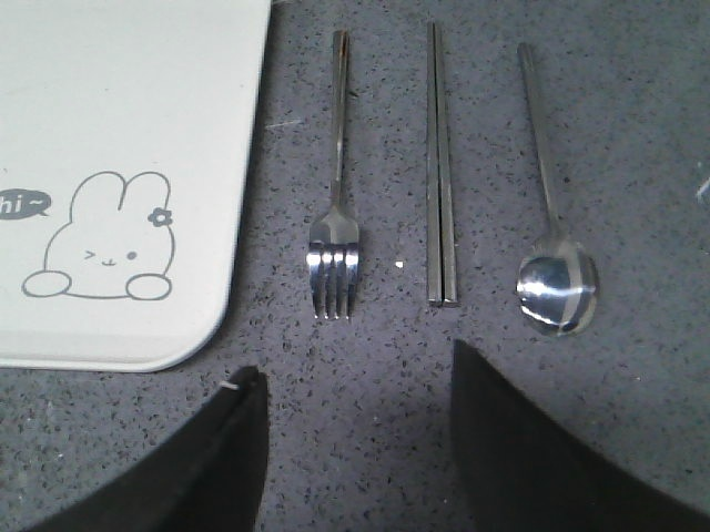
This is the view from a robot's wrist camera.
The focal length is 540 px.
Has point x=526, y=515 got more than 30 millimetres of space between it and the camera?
yep
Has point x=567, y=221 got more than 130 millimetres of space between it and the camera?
yep
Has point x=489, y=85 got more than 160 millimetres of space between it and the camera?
yep
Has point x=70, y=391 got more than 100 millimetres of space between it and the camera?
yep
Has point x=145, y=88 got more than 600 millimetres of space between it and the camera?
nope
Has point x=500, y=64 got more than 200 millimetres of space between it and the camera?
yep
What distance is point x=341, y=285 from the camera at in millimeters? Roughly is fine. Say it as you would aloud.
two hundred fifty-five millimetres
